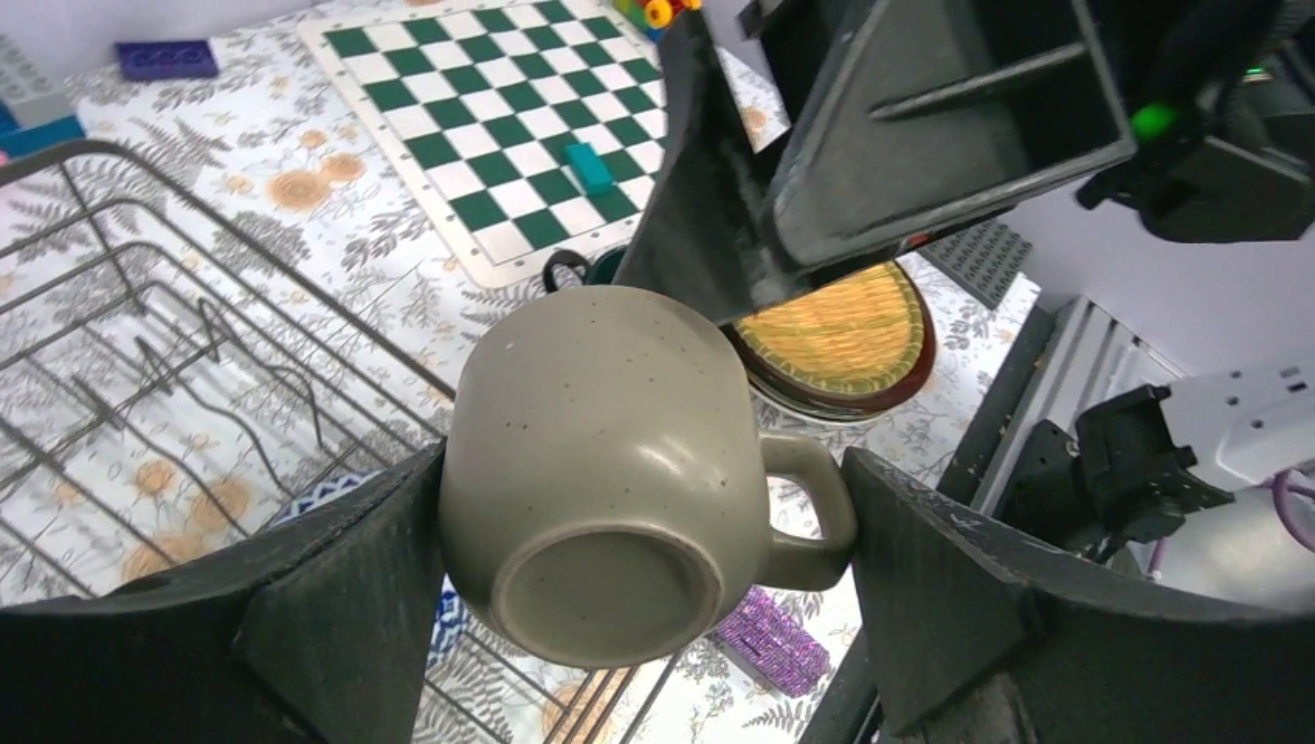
(1) Can you estimate how wide the cup at column 610, row 538 actually is?
(A) 33 millimetres
(B) 11 millimetres
(C) 19 millimetres
(D) 59 millimetres
Solution: (D)
(2) Depth-wise, which is further back, the patterned bowl at column 453, row 631 or the cup at column 610, row 538?
(A) the cup
(B) the patterned bowl
Solution: (B)
